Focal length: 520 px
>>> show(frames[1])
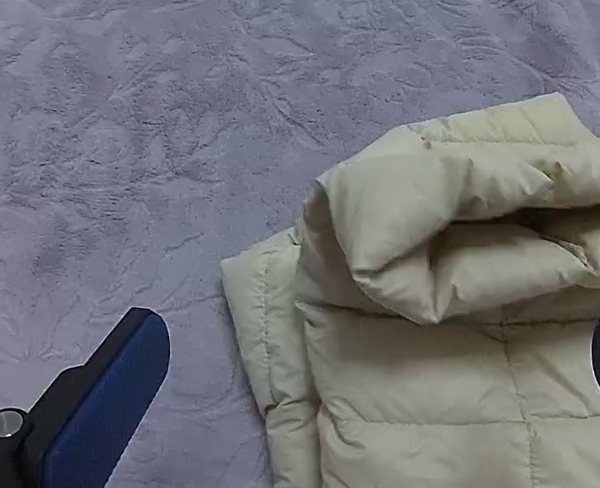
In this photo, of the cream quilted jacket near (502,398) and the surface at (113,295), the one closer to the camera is the cream quilted jacket near (502,398).
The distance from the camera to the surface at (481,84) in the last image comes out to 29.9 cm.
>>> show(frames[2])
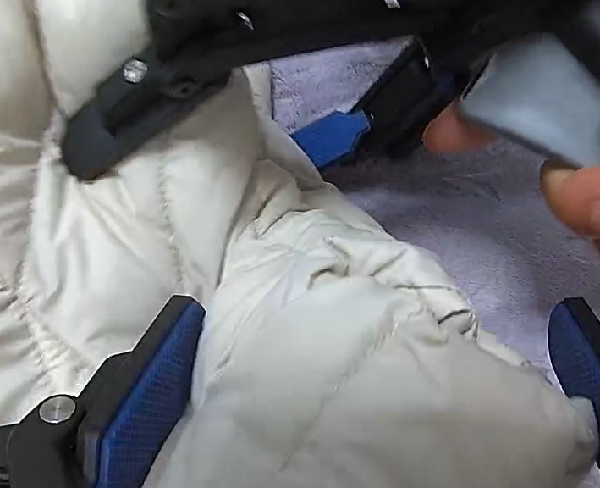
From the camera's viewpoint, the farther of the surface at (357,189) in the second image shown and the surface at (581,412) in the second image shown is the surface at (357,189) in the second image shown.
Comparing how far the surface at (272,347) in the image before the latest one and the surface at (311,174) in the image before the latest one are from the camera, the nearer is the surface at (272,347) in the image before the latest one.
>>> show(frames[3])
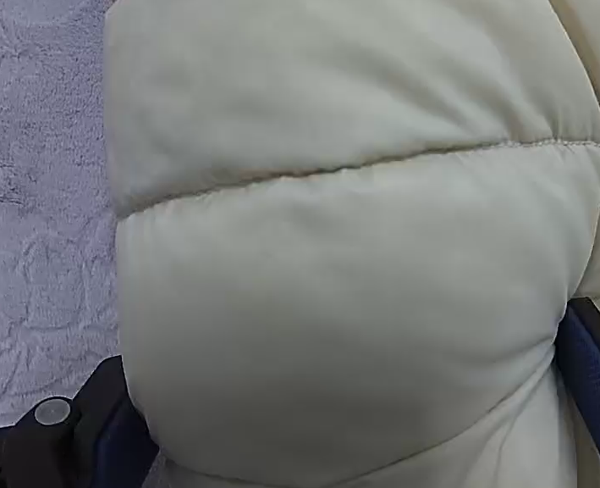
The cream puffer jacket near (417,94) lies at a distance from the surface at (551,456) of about 7.6 cm.
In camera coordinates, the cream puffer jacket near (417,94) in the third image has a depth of 6.8 cm.
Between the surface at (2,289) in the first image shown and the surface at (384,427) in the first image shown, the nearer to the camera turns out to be the surface at (384,427) in the first image shown.
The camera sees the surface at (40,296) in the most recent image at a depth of 11.6 cm.
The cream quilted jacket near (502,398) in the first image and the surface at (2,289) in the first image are 24.0 cm apart.
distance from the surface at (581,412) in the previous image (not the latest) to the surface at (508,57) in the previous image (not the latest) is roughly 8.1 cm
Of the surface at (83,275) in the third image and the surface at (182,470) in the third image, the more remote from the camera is the surface at (83,275) in the third image.
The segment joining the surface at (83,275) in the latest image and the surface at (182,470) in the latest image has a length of 5.5 cm.
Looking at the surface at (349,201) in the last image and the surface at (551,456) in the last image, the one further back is the surface at (551,456) in the last image.
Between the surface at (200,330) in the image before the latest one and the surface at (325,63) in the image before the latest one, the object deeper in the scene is the surface at (325,63) in the image before the latest one.
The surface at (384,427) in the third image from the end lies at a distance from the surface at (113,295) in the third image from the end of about 14.3 cm.
